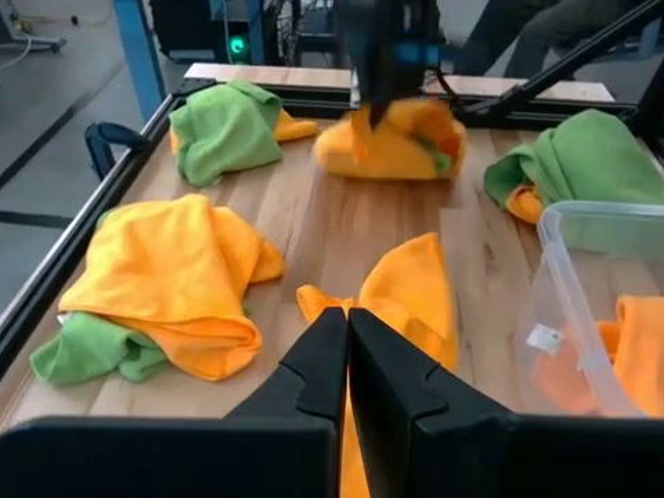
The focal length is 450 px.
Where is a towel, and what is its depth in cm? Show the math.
Pixel: (411, 150)
Edges: (317, 139), (464, 139)
Span in the image = 464 - 317 = 147 px
Real span ≈ 19.1 cm
Depth = focal length · real span / span in the image = 450 · 19.1 / 147 = 58.5 cm
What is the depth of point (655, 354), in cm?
30.9
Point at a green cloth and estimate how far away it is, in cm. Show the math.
Pixel: (227, 116)
Edges: (180, 146), (280, 110)
Span in the image = √((280 - 180)² + (146 - 110)²) = 106 px
Real span ≈ 15.7 cm
Depth = focal length · real span / span in the image = 450 · 15.7 / 106 = 66.7 cm
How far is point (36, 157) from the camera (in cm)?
227.3
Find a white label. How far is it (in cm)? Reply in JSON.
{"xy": [544, 338], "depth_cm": 38.5}
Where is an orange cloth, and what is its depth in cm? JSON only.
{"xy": [177, 255], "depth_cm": 45.0}
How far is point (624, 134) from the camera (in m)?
0.52
